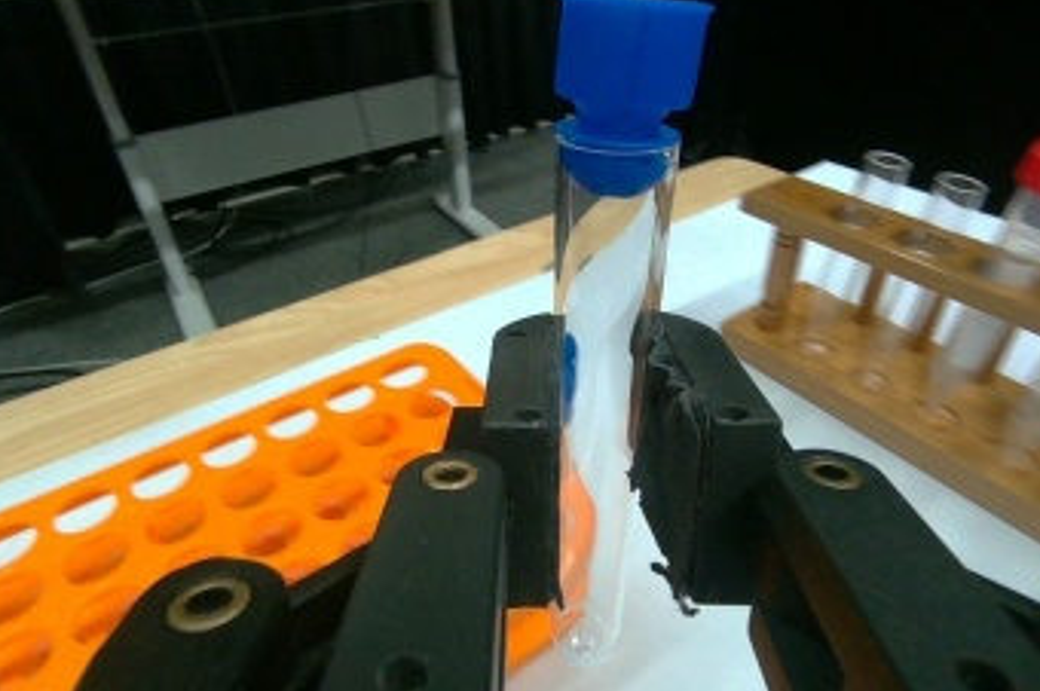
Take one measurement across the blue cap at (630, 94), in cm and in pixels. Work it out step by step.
Physical size ≈ 1.3 cm
Opposite edges: (559, 89), (690, 100)
Size in the image = √((690 - 559)² + (100 - 89)²) = 131 px
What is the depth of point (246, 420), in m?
0.239
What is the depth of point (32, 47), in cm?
156.3
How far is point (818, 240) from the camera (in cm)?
27.3
